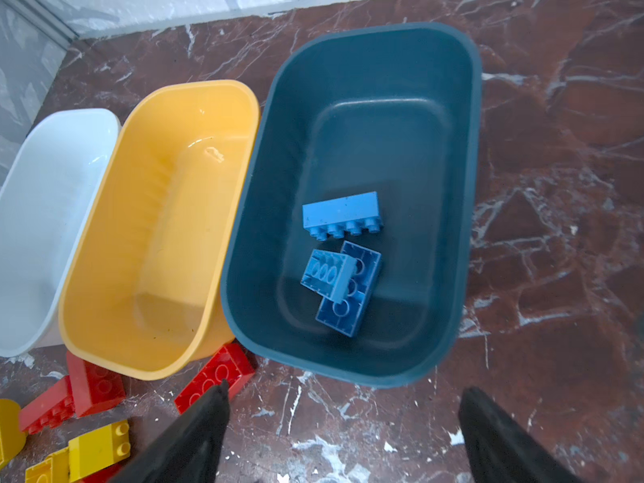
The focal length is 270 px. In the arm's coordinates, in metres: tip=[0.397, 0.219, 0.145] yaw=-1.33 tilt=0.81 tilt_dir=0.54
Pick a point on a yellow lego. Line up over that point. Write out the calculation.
Yellow lego: at (99, 448)
Going straight down, the gripper lands at: (371, 373)
Gap right in the picture ≈ -0.259 m
Gap up in the picture ≈ -0.072 m
Picture right, in the arm's axes = (cos(yaw), sin(yaw)) = (cos(-1.33), sin(-1.33)) = (0.238, -0.971)
Picture up, in the arm's axes = (-sin(yaw), cos(yaw)) = (0.971, 0.238)
Move = gap right × picture right + gap up × picture up = -0.259 × (0.238, -0.971) + (-0.072) × (0.971, 0.238) = (-0.132, 0.234) m
Goal = tip + move = (0.397, 0.219) + (-0.132, 0.234) = (0.265, 0.453) m
Distance to move = √((-0.132)² + 0.234²) = 0.269 m
Already lined up (within 0.02 m)? 0.269 ≥ 0.02, so no
